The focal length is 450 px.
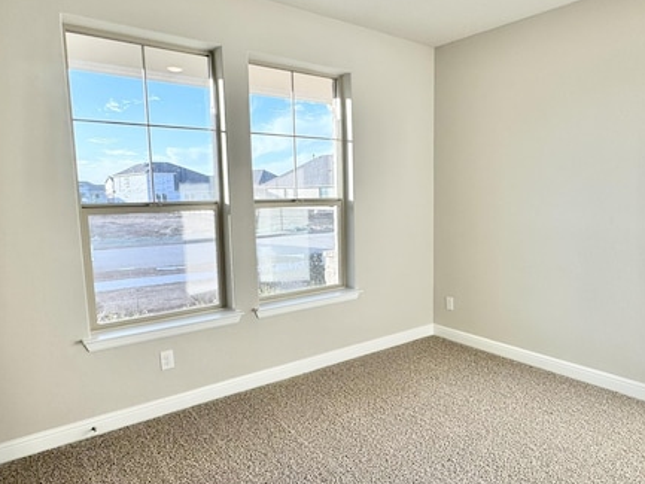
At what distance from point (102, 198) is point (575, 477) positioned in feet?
9.56

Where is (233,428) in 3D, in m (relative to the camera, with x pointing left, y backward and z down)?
(0.51, -2.69, 1.09)

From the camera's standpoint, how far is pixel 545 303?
10.7 feet

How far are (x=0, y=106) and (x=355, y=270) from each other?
2.41 metres

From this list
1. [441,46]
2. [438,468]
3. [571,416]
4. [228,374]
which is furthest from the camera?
[441,46]

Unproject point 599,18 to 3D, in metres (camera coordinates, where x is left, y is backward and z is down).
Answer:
(-1.82, -2.80, -1.46)

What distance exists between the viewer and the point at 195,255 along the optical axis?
3.07 metres

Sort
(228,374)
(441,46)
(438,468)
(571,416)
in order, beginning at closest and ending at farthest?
(438,468) < (571,416) < (228,374) < (441,46)

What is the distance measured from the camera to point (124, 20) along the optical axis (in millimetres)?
2637

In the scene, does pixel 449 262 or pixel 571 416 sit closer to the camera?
pixel 571 416

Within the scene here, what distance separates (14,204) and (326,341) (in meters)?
2.18

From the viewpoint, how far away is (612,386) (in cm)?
289

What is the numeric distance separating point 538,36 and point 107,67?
286 centimetres

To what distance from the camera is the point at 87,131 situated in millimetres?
2706

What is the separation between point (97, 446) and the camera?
2.58m

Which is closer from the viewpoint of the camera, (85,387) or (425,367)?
(85,387)

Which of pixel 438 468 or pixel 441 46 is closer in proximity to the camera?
pixel 438 468

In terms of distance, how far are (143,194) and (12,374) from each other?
1154mm

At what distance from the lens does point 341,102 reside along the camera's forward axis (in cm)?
362

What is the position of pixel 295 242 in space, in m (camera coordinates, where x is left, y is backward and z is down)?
(0.19, -3.51, 0.00)

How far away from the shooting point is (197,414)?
2.88 m

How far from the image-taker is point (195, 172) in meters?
3.04

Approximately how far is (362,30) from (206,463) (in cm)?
314
